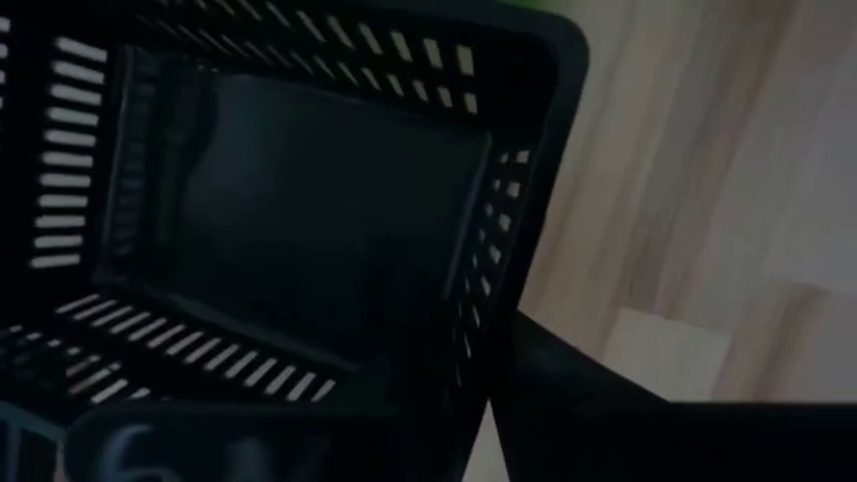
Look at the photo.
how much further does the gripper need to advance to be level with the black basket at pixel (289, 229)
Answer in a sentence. The fingertips would come level with the black basket at pixel (289, 229) after a forward move of 68 mm.
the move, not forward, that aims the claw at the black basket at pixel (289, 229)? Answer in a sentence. The gripper is lined up with the black basket at pixel (289, 229) once it moves 67 mm to the left and 2 mm up.
